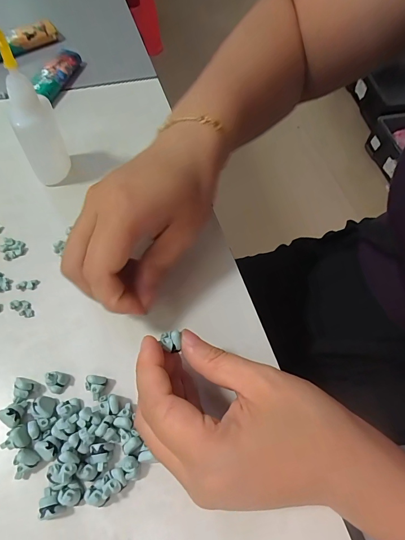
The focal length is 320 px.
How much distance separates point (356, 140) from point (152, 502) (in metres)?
1.573

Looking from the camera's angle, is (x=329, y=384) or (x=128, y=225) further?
(x=329, y=384)

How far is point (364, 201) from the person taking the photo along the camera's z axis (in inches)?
61.46

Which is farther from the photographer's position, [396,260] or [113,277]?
[396,260]

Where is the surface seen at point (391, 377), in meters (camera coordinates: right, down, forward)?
(0.156, 0.091, 0.260)

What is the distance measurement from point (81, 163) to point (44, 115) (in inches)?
1.86

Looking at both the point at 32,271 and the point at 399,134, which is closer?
the point at 32,271

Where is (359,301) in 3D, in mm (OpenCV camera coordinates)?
(153, 33, 319)

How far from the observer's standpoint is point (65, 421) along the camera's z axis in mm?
161

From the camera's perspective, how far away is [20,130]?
0.220m

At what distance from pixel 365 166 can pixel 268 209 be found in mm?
464

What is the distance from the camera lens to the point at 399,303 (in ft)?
0.940

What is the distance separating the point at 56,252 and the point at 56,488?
14.7 cm

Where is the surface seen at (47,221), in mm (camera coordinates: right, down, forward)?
(-113, -33, 242)

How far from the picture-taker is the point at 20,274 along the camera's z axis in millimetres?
216

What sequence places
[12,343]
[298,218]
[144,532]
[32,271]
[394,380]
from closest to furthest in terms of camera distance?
[144,532] < [12,343] < [32,271] < [394,380] < [298,218]

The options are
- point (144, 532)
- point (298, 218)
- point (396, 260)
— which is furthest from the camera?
point (298, 218)

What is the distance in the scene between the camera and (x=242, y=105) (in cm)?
22.9

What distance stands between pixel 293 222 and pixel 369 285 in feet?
4.099

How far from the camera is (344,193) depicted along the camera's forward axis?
1.527m

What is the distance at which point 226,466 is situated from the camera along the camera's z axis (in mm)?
111

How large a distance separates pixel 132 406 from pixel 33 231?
14.5cm

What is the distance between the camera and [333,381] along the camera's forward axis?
11.04 inches
